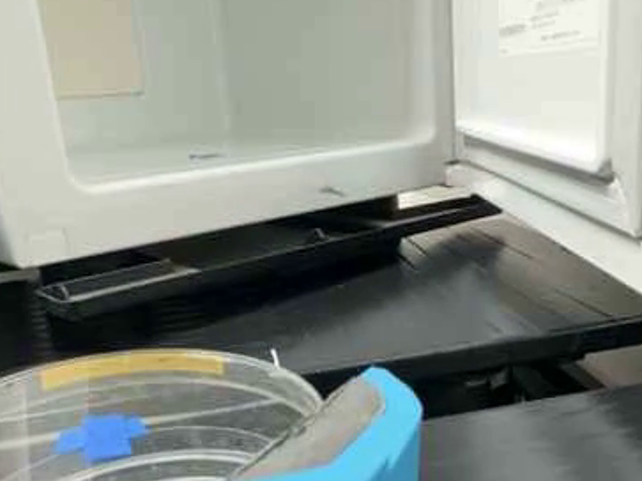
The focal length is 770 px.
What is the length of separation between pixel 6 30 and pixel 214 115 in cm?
38.3

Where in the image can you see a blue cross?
[101, 437]

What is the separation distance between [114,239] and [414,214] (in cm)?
22.3

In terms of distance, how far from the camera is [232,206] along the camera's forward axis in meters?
0.465

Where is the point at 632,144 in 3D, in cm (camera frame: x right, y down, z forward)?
(10.9, -3.4, 26.9)

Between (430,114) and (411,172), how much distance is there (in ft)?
0.148

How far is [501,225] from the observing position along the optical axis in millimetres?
578

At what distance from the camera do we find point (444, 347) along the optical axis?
1.117ft

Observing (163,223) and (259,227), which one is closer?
(163,223)

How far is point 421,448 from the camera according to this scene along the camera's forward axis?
0.242 metres

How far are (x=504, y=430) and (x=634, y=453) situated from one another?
4.1 cm

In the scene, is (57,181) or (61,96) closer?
(57,181)

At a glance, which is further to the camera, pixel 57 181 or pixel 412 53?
pixel 412 53

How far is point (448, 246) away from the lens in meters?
0.527

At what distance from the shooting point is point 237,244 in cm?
47.6

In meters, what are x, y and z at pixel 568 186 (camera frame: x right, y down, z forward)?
(0.108, -0.024, 0.335)

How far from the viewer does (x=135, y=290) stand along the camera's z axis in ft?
1.276

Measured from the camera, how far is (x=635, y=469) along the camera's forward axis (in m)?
0.214
